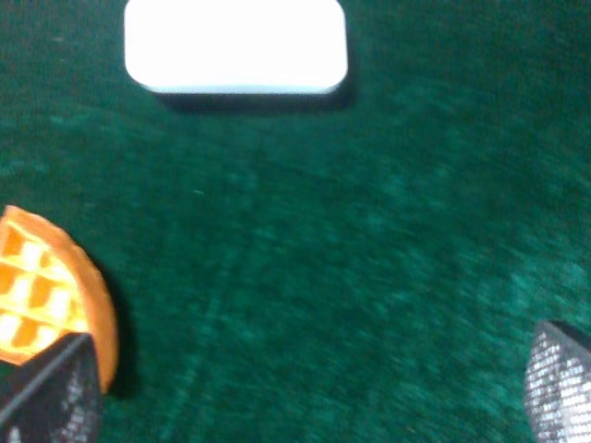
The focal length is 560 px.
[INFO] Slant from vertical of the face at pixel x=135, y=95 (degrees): 90
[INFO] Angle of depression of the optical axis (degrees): 80
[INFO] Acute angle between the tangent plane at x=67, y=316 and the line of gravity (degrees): 75
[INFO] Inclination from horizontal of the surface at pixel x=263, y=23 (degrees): 2
